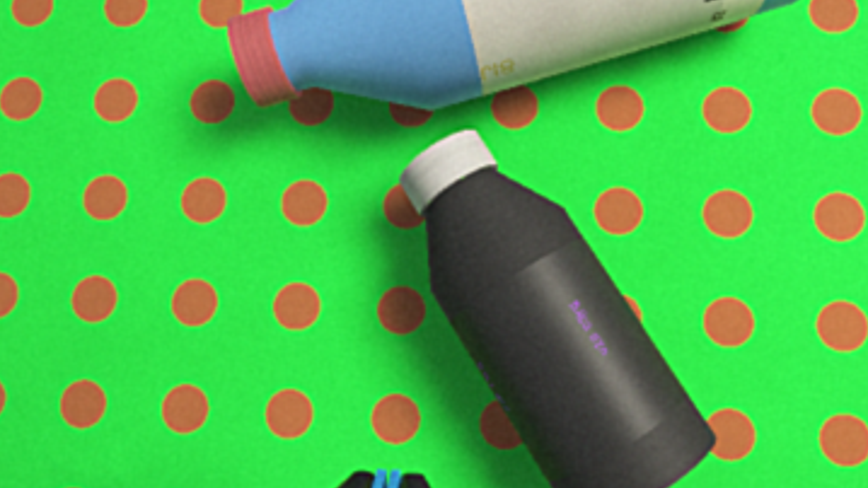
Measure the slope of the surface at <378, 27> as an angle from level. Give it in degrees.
39
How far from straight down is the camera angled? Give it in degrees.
11
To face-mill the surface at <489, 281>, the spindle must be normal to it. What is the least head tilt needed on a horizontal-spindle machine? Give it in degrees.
71
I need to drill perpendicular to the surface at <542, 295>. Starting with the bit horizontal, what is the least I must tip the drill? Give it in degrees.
84
